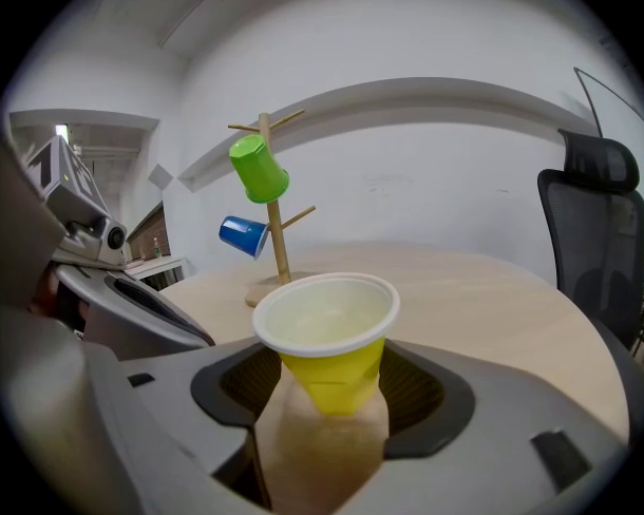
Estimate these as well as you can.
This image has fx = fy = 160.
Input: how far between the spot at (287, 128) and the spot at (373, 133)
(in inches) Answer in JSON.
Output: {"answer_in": 19.8}
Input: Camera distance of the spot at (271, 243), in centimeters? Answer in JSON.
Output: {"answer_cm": 102.2}
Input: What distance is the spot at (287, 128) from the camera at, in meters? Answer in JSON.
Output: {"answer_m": 0.787}
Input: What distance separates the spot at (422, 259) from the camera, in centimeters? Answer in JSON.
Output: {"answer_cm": 39.9}
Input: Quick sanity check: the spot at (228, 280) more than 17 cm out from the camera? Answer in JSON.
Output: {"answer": true}
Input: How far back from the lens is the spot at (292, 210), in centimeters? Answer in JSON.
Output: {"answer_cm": 91.3}
